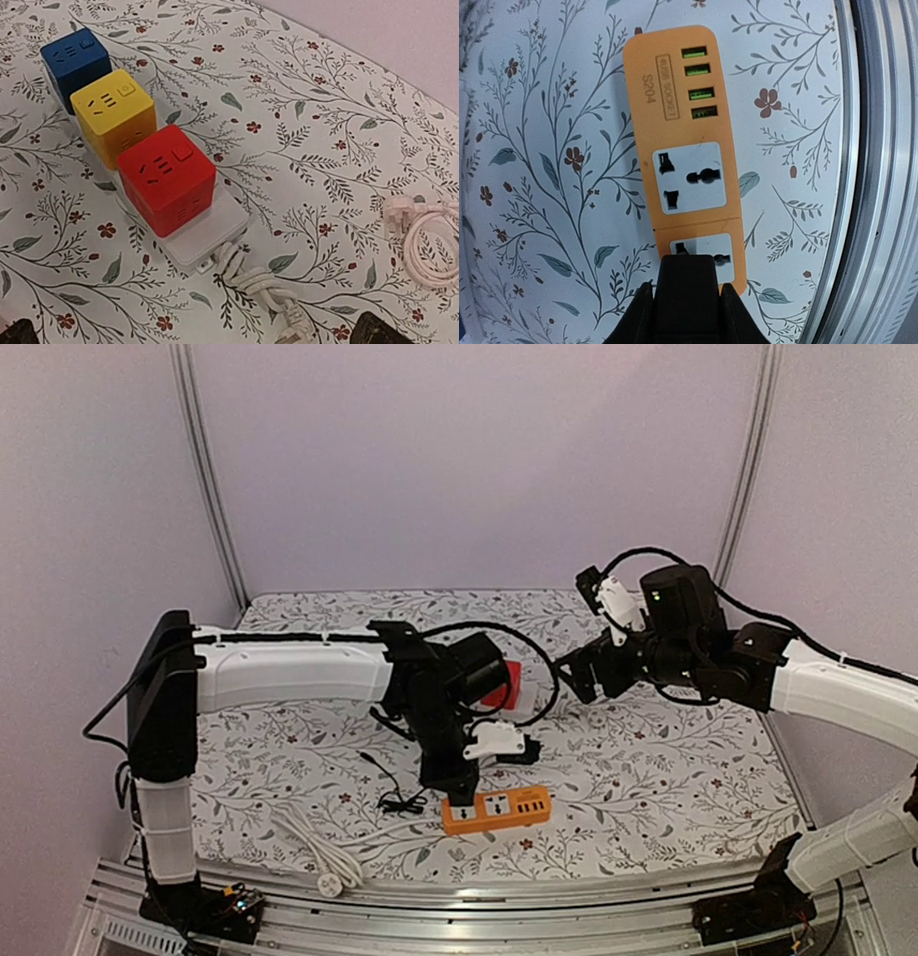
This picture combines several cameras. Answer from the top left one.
Q1. Is 8 cm more than the distance from the fingertips to the cube strip at (157, 166)? Reply YES or NO.
A1. NO.

